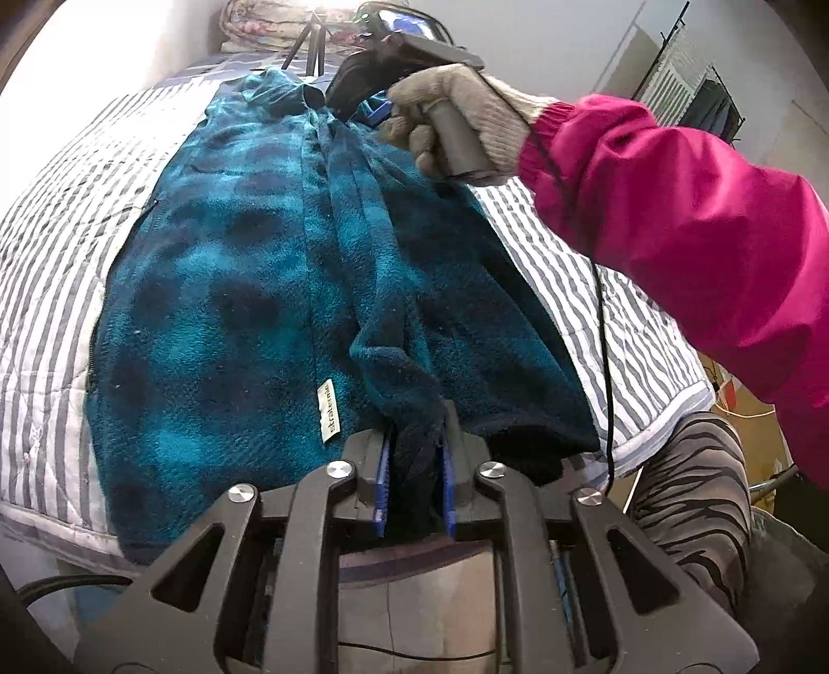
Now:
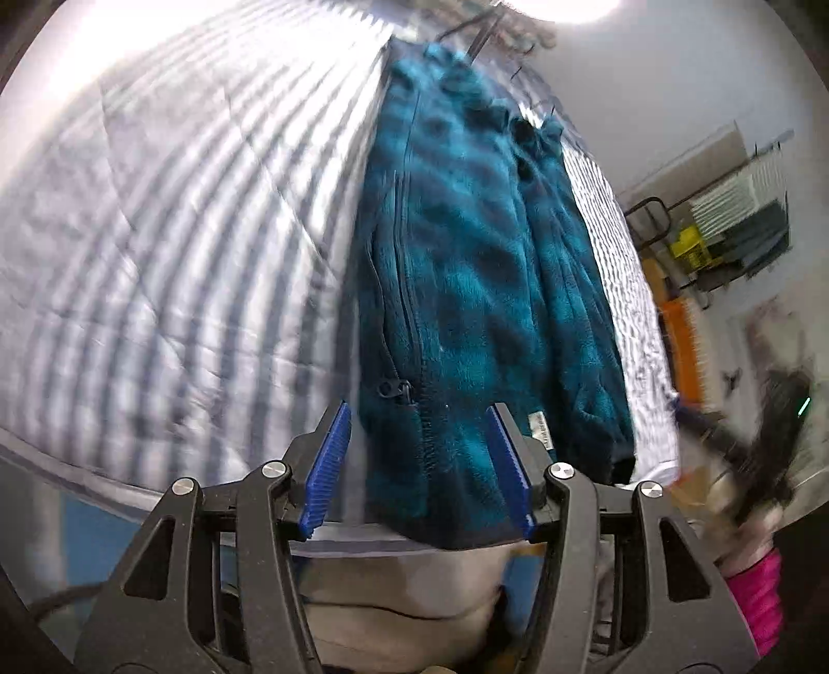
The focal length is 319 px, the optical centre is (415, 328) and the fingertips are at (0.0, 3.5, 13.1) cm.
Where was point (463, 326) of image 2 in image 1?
[181, 304]
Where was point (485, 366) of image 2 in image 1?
[203, 338]
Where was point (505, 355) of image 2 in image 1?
[237, 318]
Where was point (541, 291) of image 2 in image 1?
[326, 229]
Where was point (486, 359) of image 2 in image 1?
[204, 330]
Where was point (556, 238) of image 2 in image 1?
[358, 168]
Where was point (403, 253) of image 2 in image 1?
[135, 261]
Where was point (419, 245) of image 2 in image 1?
[157, 247]
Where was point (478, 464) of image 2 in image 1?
[172, 458]
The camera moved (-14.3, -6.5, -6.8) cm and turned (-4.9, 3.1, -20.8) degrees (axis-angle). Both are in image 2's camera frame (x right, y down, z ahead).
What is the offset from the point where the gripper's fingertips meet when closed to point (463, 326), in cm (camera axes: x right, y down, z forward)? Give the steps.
Same point in image 1: (181, 304)
Lens distortion: too large to triangulate
Depth ≈ 19.4 cm
Right of the camera = (x - centre x) * depth / focal length = (463 - 415) * 19.4 / 319 = 2.9 cm
Down from the camera = (y - centre y) * depth / focal length = (326 - 328) * 19.4 / 319 = -0.1 cm
From the fingertips = (right, down, depth) - fingertips = (2.9, -0.1, 19.4) - (0.0, 3.5, 13.1) = (2.9, -3.6, 6.3) cm
Would closing now pinch that exact spot? no
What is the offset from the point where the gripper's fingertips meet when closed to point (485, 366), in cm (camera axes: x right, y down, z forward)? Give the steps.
Same point in image 1: (203, 338)
Lens distortion: too large to triangulate
Depth ≈ 19.4 cm
Right of the camera = (x - centre x) * depth / focal length = (485 - 415) * 19.4 / 319 = 4.3 cm
Down from the camera = (y - centre y) * depth / focal length = (366 - 328) * 19.4 / 319 = 2.3 cm
From the fingertips = (right, down, depth) - fingertips = (4.3, 2.3, 19.4) - (0.0, 3.5, 13.1) = (4.3, -1.2, 6.3) cm
Would closing now pinch that exact spot? no
